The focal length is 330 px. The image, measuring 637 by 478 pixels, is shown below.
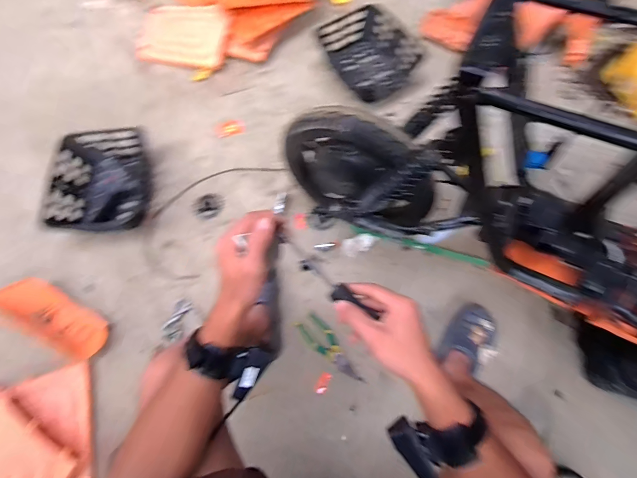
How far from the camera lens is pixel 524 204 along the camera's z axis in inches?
26.13

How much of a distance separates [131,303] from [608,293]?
113.6 cm

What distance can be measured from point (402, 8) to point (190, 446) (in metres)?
1.534

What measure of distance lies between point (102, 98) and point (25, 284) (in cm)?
72.7

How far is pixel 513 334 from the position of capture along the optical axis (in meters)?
0.882

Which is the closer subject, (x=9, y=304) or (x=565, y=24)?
(x=9, y=304)

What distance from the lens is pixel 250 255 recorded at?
1.146 ft

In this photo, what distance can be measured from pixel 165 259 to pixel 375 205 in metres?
0.637

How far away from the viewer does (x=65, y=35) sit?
128.1cm

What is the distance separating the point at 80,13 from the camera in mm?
1369

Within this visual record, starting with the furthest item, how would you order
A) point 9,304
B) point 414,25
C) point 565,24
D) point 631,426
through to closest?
point 414,25, point 565,24, point 9,304, point 631,426

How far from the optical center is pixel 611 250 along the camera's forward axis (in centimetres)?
61.9

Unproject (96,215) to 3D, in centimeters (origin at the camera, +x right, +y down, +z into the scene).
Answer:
(-66.5, -7.0, 97.6)

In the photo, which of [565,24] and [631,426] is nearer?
[631,426]

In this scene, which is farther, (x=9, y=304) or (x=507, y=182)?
(x=9, y=304)

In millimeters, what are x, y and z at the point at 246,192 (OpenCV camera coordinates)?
(-224, -146, 1019)

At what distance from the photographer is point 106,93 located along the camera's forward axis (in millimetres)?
1223

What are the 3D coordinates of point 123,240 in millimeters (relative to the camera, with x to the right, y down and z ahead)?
(-587, 6, 981)

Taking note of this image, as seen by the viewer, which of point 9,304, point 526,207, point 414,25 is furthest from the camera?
point 414,25

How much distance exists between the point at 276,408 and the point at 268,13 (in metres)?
1.311

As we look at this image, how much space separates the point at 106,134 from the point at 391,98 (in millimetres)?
922

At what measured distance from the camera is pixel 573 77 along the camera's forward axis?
3.692 feet

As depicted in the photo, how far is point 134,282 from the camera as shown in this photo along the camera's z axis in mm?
953
